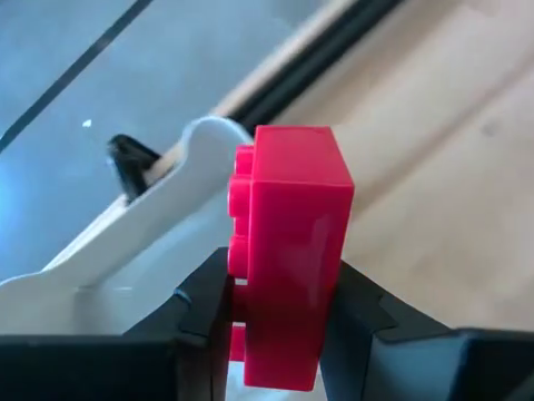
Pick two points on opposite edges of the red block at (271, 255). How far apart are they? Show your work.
Physical size ≈ 2.4 cm
Opposite edges: (229, 253), (339, 260)
Apparent size = √((339 - 229)² + (260 - 253)²) = 110 px
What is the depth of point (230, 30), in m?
1.384
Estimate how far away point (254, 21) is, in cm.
135.7
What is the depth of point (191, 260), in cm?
26.7
